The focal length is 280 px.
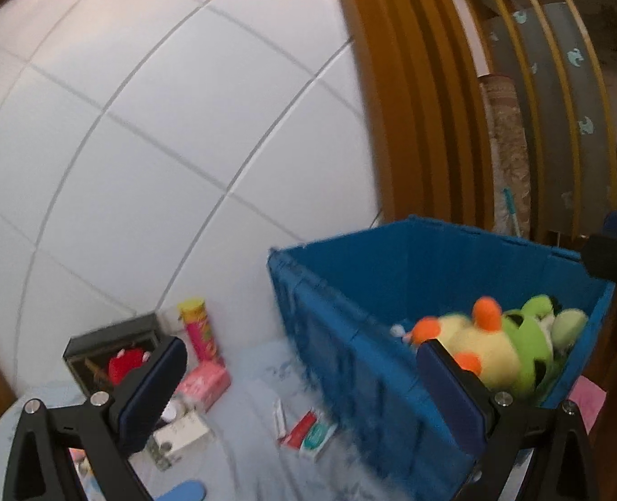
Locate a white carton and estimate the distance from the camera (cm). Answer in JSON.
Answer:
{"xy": [180, 442], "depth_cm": 39.4}

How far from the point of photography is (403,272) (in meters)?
0.742

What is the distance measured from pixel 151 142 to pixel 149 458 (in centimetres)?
72.8

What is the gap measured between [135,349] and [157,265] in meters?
0.229

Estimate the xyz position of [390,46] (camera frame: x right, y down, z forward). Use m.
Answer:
(0.252, -0.612, 0.639)

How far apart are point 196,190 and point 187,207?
49 mm

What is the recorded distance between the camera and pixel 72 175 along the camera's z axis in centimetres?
50.7

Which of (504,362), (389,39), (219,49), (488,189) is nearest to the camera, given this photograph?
(504,362)

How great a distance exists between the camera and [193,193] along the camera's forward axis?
25.71 inches

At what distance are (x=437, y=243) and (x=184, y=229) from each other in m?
0.631

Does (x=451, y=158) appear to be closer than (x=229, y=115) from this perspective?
No

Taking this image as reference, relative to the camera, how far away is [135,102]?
536 mm

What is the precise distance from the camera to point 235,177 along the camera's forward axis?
0.683 metres

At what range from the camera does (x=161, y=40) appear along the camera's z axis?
51.1cm

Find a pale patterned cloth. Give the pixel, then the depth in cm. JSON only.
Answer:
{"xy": [254, 487], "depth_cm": 33.1}

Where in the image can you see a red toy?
[123,366]

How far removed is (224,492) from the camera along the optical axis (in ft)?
1.041

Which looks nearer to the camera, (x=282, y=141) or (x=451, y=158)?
(x=282, y=141)

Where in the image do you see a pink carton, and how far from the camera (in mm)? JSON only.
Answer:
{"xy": [207, 385], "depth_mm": 533}

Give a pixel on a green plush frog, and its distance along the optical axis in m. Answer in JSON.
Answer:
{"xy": [530, 342], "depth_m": 0.250}

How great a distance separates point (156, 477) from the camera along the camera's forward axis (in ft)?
1.077

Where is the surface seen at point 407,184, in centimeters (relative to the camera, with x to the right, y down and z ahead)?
(28.6, -19.0, 75.0)
